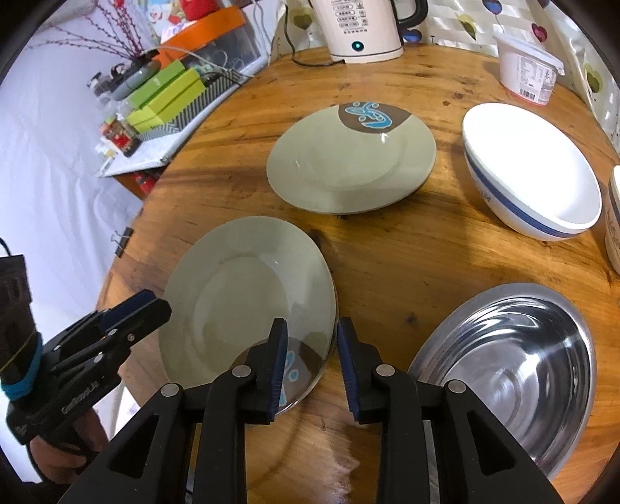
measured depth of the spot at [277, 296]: 0.146 metres.
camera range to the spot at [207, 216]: 0.235 metres.
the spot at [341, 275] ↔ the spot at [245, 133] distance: 0.251 metres.
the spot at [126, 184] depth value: 0.818 metres.
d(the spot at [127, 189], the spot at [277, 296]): 1.148 metres.
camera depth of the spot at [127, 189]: 0.840 metres.
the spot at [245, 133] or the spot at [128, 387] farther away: The spot at [245, 133].
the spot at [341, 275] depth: 0.160 metres.
